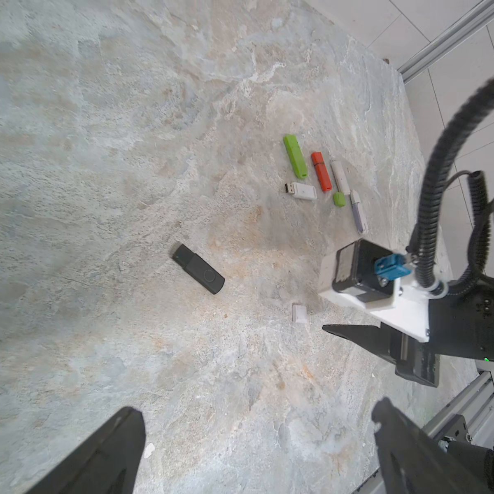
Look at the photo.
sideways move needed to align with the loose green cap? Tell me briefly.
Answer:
Looks like 11.6 cm to the right.
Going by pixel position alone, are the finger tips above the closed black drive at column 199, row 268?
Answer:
No.
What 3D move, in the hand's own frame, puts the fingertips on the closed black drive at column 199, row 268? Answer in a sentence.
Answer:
It's 5.6 cm to the left, 3.3 cm down and 15.9 cm forward.
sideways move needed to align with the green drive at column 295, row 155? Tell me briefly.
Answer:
Looks like 4.7 cm to the right.
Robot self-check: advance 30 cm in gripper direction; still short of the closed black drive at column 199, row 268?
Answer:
no
